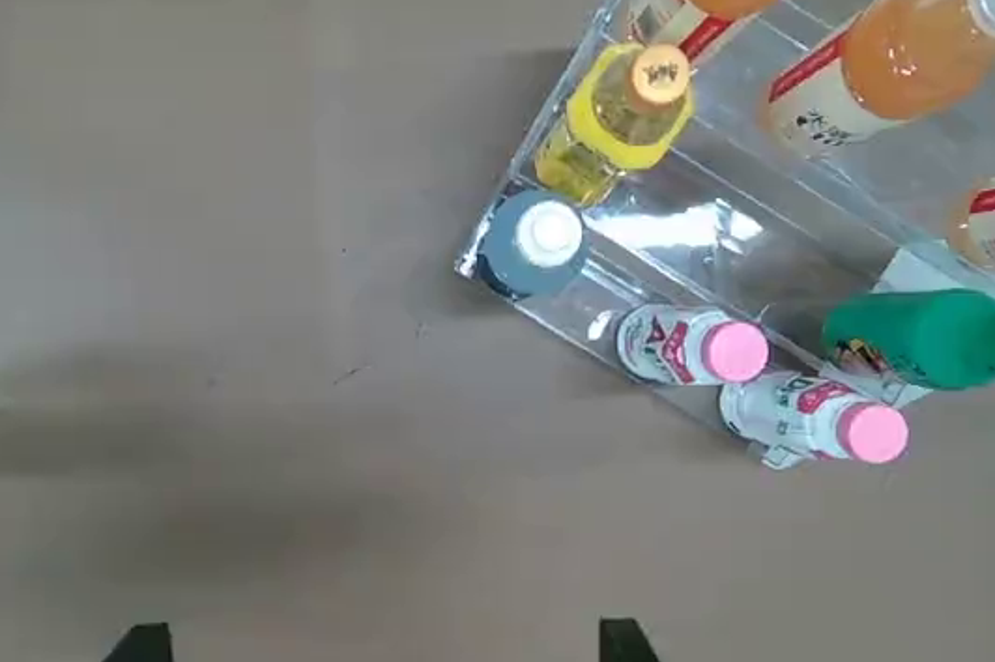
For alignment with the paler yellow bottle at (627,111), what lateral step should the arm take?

Right by 10.6 centimeters

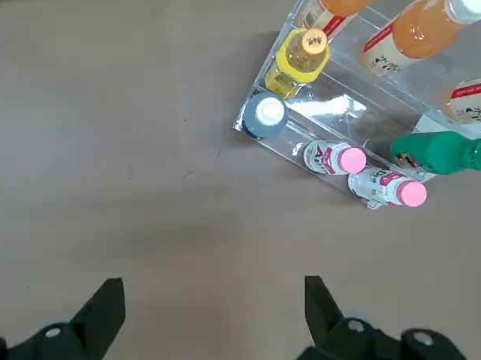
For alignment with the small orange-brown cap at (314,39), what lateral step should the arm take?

Right by 9.7 centimeters

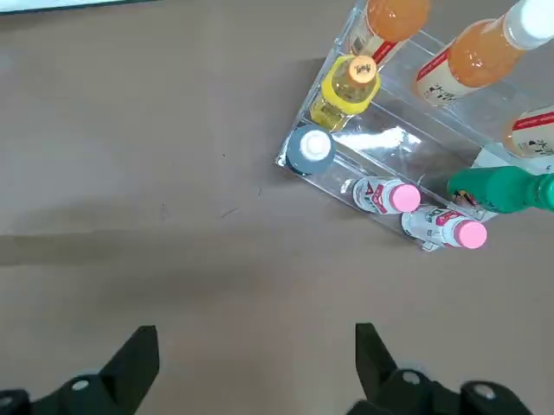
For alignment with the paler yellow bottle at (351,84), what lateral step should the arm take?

Right by 8.4 centimeters

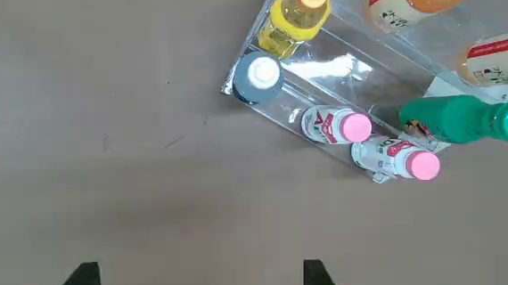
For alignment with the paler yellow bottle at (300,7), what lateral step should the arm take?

Right by 8.5 centimeters

